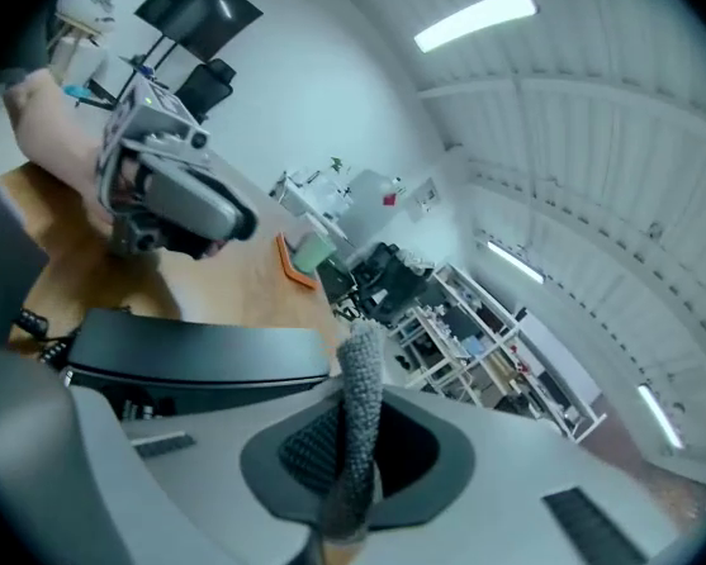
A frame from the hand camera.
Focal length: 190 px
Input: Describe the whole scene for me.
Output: A tilted fisheye view shows a wooden table with a pale green cup-like item beside something orange, and a person's hand by a grey handheld device with a camera. A grey textured strip and a grey body with a dark opening fill the near foreground. Behind are a black screen on a stand, an office chair and cluttered white shelves under strip lights.
Input: Find which of the spot at (536, 246) and the point at pixel (361, 383) lies farther from the camera.
Output: The more distant is the spot at (536, 246).
Input: How far would I have to move to get from the point at pixel (361, 383) to the spot at (536, 246) in a straight line? (Unit: m)
Output: About 3.30 meters, straight-line.
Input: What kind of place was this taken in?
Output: It's an indoor workshop or lab with white walls, strip lights and a curved, ribbed white ceiling.
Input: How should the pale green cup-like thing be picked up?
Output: Grip its sides gently and keep it upright.
